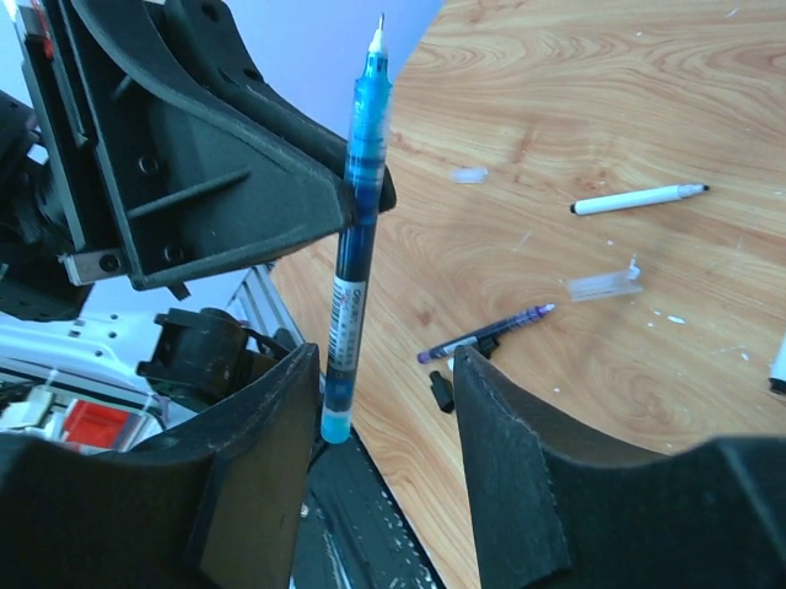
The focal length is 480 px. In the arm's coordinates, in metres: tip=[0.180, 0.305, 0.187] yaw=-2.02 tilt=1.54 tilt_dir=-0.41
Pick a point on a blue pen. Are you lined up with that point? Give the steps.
Blue pen: pixel (366, 144)
Spot straight below the gripper: (614, 475)
Gap right in the image ≈ 0.044 m (measured parallel to the ground, though from here the point appears left of the landing spot)
Gap up in the image ≈ 0.021 m
Image right, in the arm's axes = (cos(yaw), sin(yaw)) = (cos(-2.02), sin(-2.02)) = (-0.434, -0.901)
Image up, in the arm's axes = (-sin(yaw), cos(yaw)) = (0.901, -0.434)
Move = gap right * image right + gap up * image up = 0.044 * (-0.434, -0.901) + 0.021 * (0.901, -0.434) = (0.000, -0.049) m
Target = tip + move = (0.180, 0.305) + (0.000, -0.049) = (0.180, 0.256) m
Distance to move = sqrt(0.000^2 + (-0.049)^2) = 0.049 m
Lined up (within 0.02 m)? 0.049 >= 0.02, so no
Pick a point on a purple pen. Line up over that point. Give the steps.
Purple pen: pixel (538, 312)
Spot straight below the gripper: (614, 475)
Gap right in the image ≈ -0.018 m
Gap up in the image ≈ 0.110 m
Image right, in the arm's axes = (cos(yaw), sin(yaw)) = (cos(-2.02), sin(-2.02)) = (-0.434, -0.901)
Image up, in the arm's axes = (-sin(yaw), cos(yaw)) = (0.901, -0.434)
Move = gap right * image right + gap up * image up = -0.018 * (-0.434, -0.901) + 0.110 * (0.901, -0.434) = (0.107, -0.032) m
Target = tip + move = (0.180, 0.305) + (0.107, -0.032) = (0.287, 0.273) m
Distance to move = sqrt(0.107^2 + (-0.032)^2) = 0.112 m
Lined up already (within 0.02 m)? 0.112 >= 0.02, so no
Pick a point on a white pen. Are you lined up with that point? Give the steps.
White pen: pixel (680, 190)
Spot straight below the gripper: (614, 475)
Gap right in the image ≈ 0.088 m
Gap up in the image ≈ 0.145 m
Image right, in the arm's axes = (cos(yaw), sin(yaw)) = (cos(-2.02), sin(-2.02)) = (-0.434, -0.901)
Image up, in the arm's axes = (-sin(yaw), cos(yaw)) = (0.901, -0.434)
Move = gap right * image right + gap up * image up = 0.088 * (-0.434, -0.901) + 0.145 * (0.901, -0.434) = (0.092, -0.142) m
Target = tip + move = (0.180, 0.305) + (0.092, -0.142) = (0.272, 0.163) m
Distance to move = sqrt(0.092^2 + (-0.142)^2) = 0.169 m
Lined up (within 0.02 m)? 0.169 >= 0.02, so no
